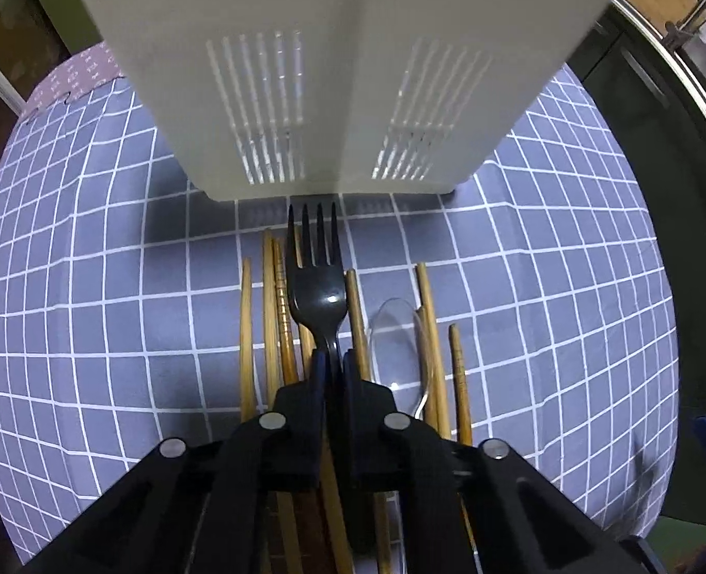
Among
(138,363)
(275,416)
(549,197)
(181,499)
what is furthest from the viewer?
(549,197)

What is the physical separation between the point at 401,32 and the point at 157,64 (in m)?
0.065

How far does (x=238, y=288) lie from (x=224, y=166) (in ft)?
0.182

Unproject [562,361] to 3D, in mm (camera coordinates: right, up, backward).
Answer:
(121, -43, -151)

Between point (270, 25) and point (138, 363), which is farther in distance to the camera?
point (138, 363)

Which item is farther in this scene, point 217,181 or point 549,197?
point 549,197

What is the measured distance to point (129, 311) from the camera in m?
0.129

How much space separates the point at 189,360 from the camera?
0.129 meters

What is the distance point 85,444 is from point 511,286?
246 mm

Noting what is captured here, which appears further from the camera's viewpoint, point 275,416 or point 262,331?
point 262,331

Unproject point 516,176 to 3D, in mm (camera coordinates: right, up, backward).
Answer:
(104, 69, -173)

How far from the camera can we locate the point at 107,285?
0.427ft

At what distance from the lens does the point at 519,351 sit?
0.148 meters

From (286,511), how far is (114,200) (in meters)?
0.187

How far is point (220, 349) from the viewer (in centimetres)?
13.2

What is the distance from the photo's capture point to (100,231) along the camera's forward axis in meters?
0.135

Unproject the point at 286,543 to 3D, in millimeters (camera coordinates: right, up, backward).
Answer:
(-29, -121, -111)

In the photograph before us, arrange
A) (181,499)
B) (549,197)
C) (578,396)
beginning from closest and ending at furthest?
1. (181,499)
2. (578,396)
3. (549,197)

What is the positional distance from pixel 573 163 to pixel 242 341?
25.4 cm

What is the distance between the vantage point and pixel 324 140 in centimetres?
10.7

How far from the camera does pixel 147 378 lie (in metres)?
0.124

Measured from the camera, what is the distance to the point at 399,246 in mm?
152

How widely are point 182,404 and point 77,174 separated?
16.5cm
